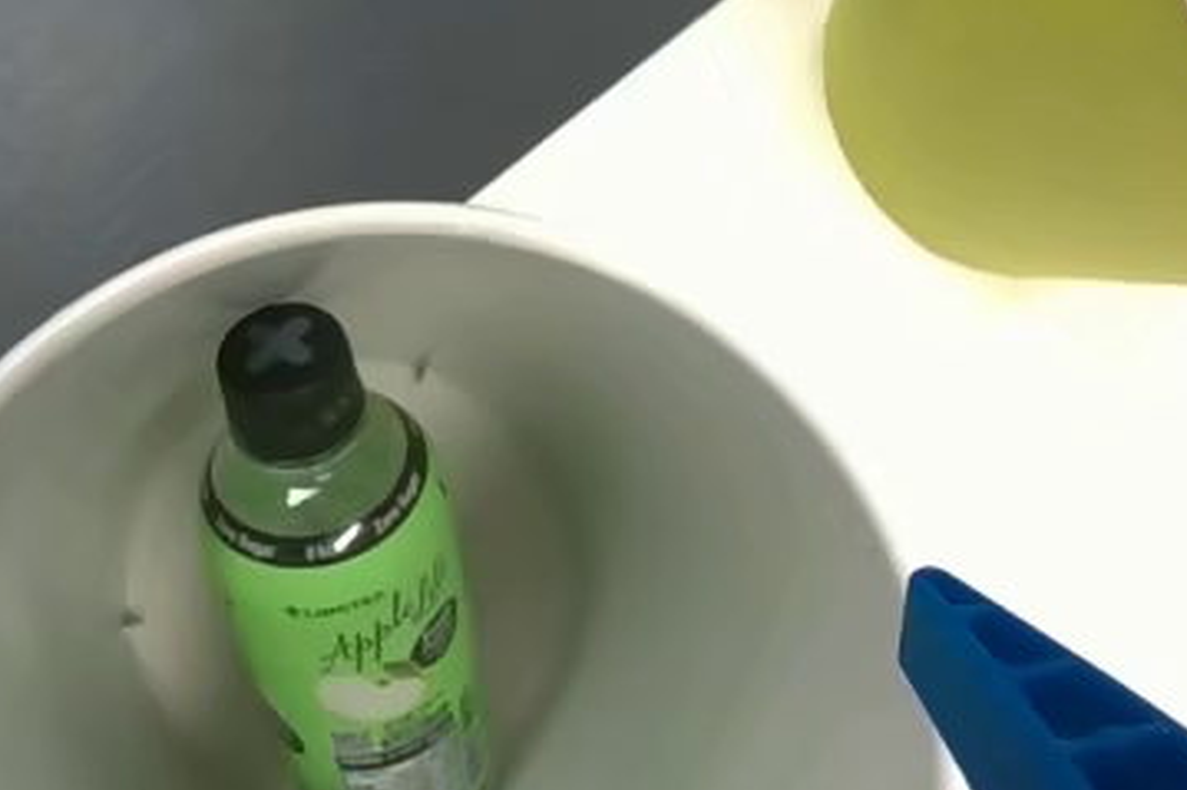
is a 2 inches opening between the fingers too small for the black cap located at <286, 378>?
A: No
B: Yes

A

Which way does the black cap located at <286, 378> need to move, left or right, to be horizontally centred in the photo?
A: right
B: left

A

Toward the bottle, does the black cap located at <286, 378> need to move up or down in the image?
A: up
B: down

B

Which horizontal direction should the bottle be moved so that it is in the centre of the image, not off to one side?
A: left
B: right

B

